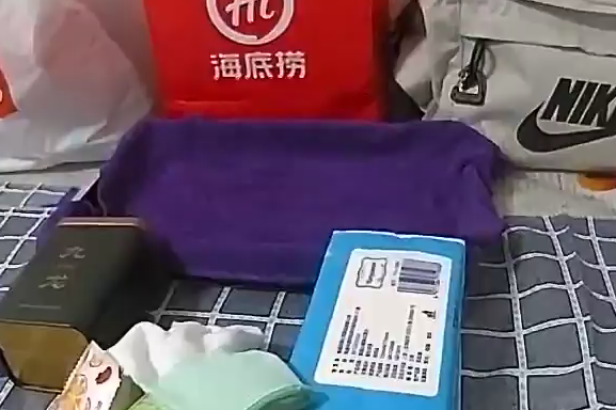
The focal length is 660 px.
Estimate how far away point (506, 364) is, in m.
0.410
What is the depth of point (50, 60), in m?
0.567
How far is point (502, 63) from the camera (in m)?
0.571
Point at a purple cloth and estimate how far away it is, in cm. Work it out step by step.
Location: (246, 200)
Edge pixels: (89, 200), (494, 206)
Size in the image = √((494 - 89)² + (206 - 200)²) = 405 px
True size ≈ 34.6 cm
Distance from the camera = focal length · true size / size in the image = 660 · 34.6 / 405 = 56.4 cm
